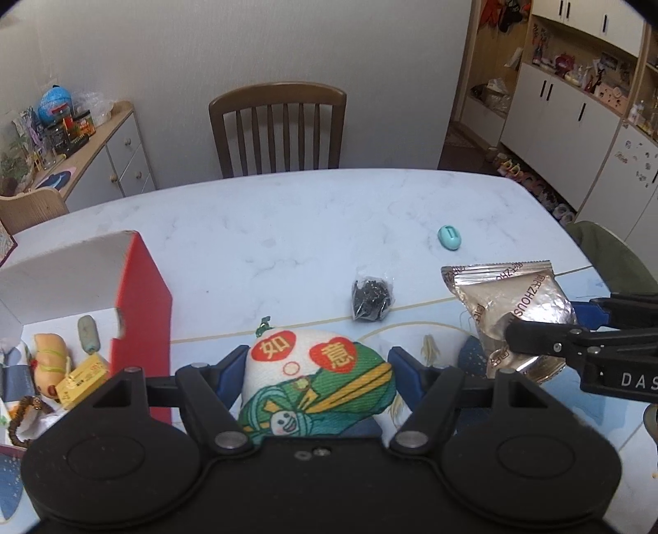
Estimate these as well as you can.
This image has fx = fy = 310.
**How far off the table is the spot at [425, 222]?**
Its height is 0.0 centimetres.

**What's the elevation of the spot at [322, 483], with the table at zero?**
Its height is 22.2 centimetres.

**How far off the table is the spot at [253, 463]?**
Its height is 21.8 centimetres.

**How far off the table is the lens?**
It's 28.2 centimetres up.

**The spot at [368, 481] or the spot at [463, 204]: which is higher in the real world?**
It's the spot at [368, 481].

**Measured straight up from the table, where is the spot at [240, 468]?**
Its height is 21.9 centimetres.

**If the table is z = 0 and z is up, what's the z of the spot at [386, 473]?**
Its height is 22.1 centimetres.

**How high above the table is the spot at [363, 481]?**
Its height is 22.1 centimetres.

